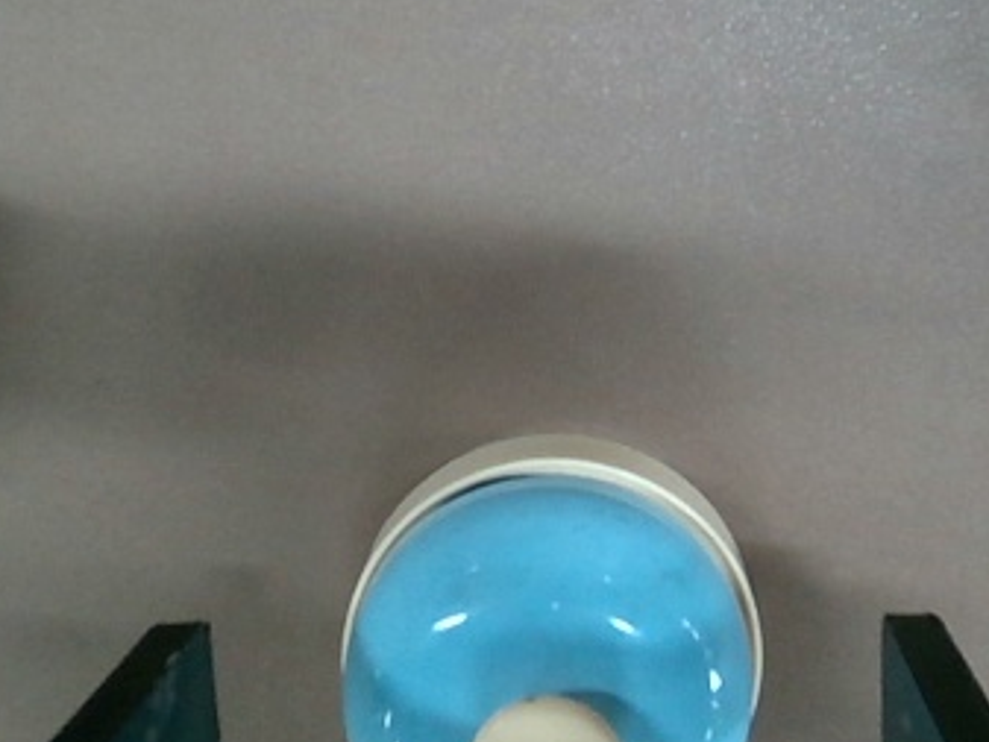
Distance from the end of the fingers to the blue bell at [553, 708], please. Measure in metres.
Around 0.02 m, I'd say.
